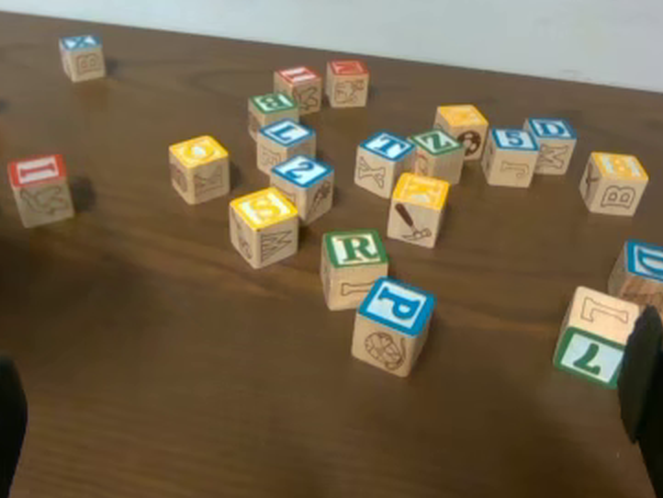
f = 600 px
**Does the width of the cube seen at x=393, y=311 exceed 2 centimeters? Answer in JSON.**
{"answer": true}

